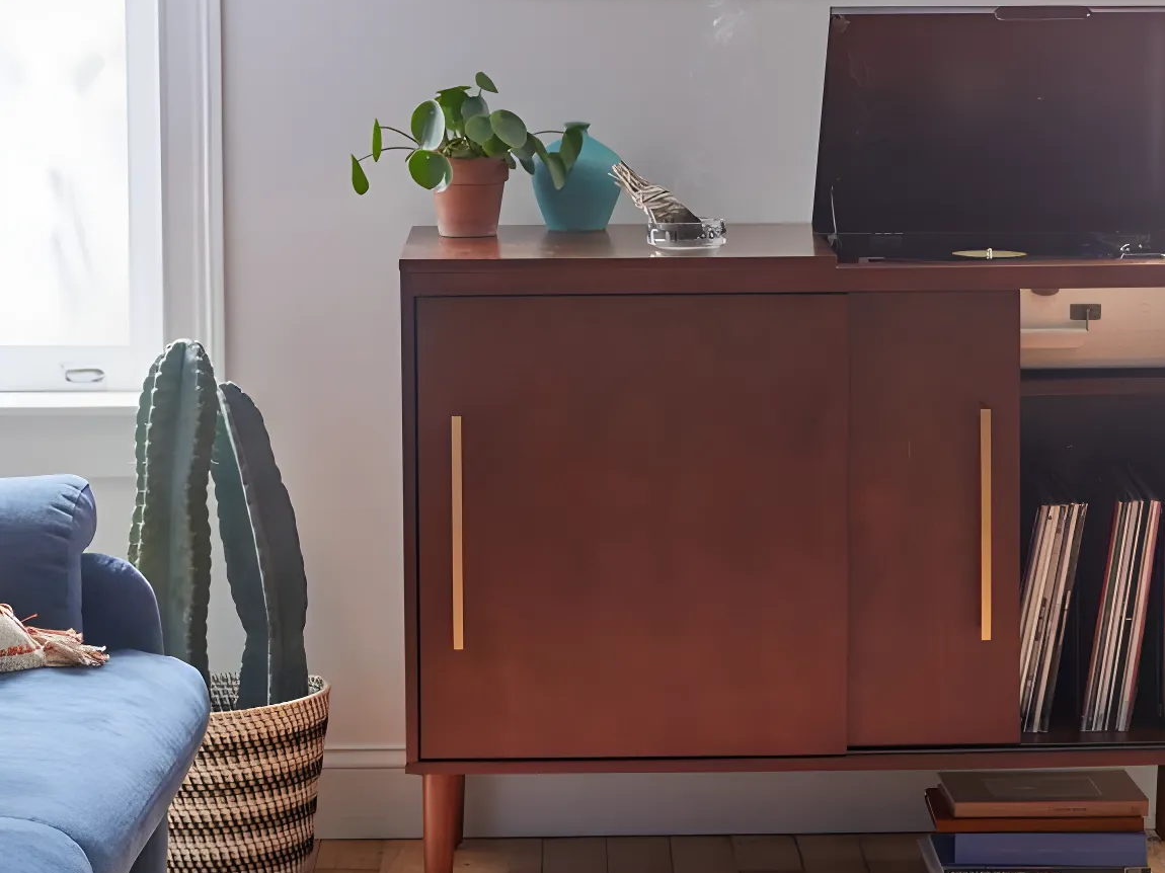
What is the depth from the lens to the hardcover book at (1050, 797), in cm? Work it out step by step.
Edge pixels: (929, 797), (1148, 799)
Real size across the view ≈ 32.6 cm
Size in the image = √((1148 - 929)² + (799 - 797)²) = 219 px
Focal length ≈ 1710 px
Distance from the camera = focal length × real size / size in the image = 1710 × 32.6 / 219 = 254.5 cm
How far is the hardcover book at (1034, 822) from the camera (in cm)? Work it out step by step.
Edge pixels: (925, 802), (1143, 832)
Real size across the view ≈ 32.6 cm
Size in the image = √((1143 - 925)² + (832 - 802)²) = 220 px
Distance from the camera = focal length × real size / size in the image = 1710 × 32.6 / 220 = 253.4 cm
